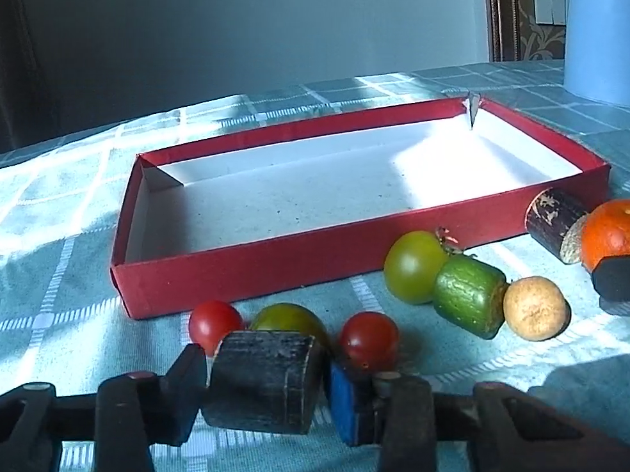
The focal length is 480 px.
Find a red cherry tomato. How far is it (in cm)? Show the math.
Position in the image: (370, 339)
Opposite edges: (339, 339), (398, 342)
Apparent span = sqrt((398 - 339)**2 + (342 - 339)**2) = 59 px
Actual span ~ 2.4 cm
Distance = focal length * actual span / apparent span = 480 * 2.4 / 59 = 19.5 cm
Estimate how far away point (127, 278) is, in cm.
22.7
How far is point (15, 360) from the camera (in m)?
0.22
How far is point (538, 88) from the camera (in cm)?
55.6
